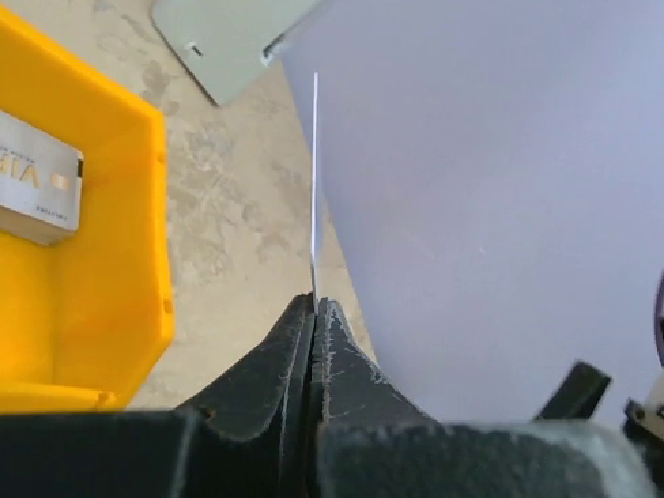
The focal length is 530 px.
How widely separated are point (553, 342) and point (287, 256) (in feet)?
1.094

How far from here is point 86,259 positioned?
0.990 ft

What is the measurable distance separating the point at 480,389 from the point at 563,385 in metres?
0.377

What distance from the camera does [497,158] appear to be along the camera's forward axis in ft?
2.100

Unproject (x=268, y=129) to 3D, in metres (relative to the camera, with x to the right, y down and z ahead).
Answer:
(-0.075, -0.141, 0.625)

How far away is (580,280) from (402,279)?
216mm

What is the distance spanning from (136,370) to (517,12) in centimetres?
58.9

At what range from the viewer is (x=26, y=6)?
1.156 ft

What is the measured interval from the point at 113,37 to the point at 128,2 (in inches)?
2.27

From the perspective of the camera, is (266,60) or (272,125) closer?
(266,60)

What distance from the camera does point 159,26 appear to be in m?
0.479

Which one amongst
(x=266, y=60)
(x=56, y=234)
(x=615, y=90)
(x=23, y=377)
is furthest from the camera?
(x=615, y=90)

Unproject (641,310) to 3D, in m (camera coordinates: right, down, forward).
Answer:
(0.349, 0.070, 0.588)

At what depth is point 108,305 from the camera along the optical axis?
28.5 cm

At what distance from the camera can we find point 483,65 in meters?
0.640

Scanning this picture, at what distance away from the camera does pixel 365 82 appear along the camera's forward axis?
2.303ft

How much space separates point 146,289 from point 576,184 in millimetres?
513

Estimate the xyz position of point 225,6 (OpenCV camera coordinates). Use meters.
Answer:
(-0.096, -0.218, 0.467)

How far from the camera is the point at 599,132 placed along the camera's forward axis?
593 millimetres

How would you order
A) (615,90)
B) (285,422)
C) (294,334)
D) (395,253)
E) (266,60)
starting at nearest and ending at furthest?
(285,422) < (294,334) < (266,60) < (615,90) < (395,253)

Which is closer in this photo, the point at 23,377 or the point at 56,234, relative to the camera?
the point at 23,377

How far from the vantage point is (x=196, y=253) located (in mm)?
432
